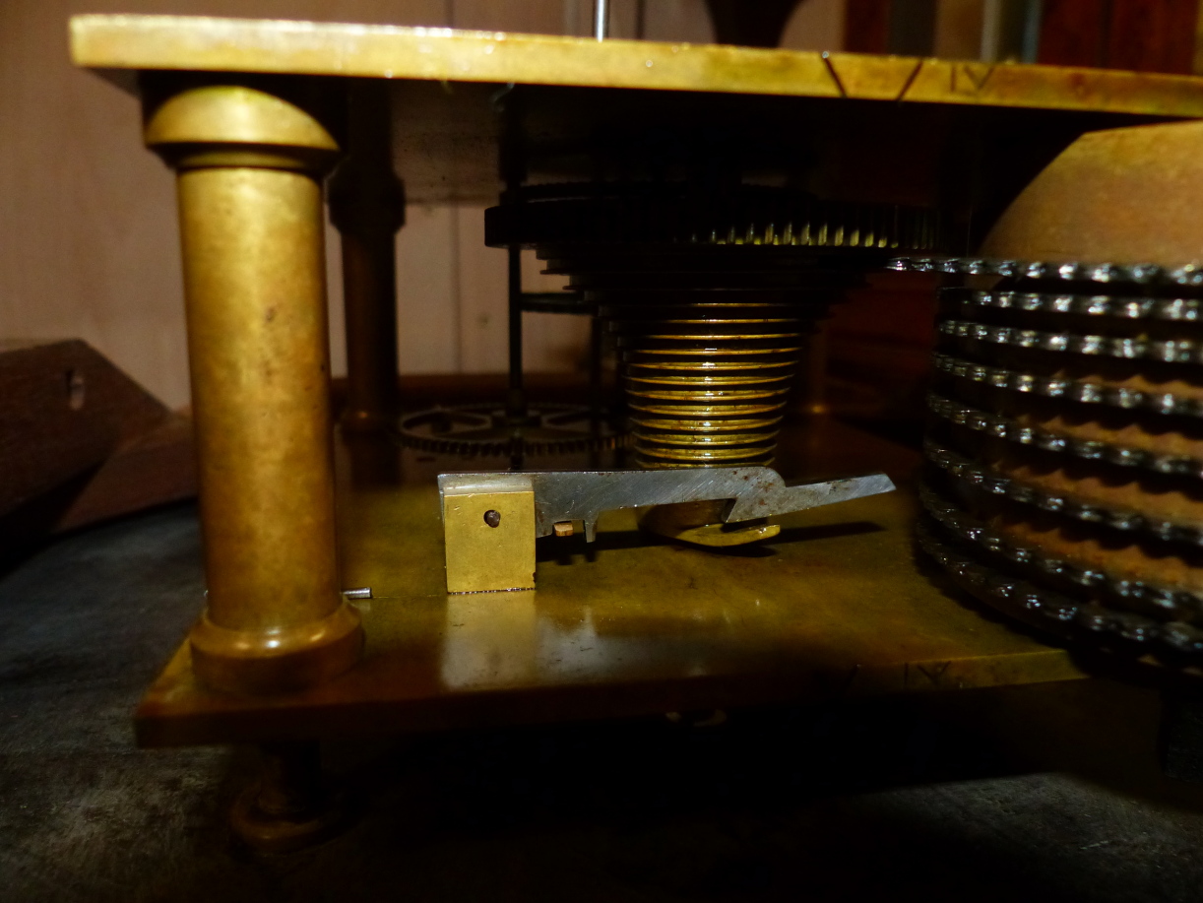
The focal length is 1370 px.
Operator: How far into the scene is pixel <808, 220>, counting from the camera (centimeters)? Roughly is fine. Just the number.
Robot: 21
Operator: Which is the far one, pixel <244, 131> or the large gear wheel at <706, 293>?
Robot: large gear wheel at <706, 293>
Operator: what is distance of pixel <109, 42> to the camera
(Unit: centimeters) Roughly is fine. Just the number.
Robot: 16
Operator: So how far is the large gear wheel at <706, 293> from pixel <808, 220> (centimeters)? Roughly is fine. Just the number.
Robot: 2
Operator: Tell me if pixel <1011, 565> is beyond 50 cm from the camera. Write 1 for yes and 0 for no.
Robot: 0
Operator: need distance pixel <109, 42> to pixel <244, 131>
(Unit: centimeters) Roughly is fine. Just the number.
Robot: 2
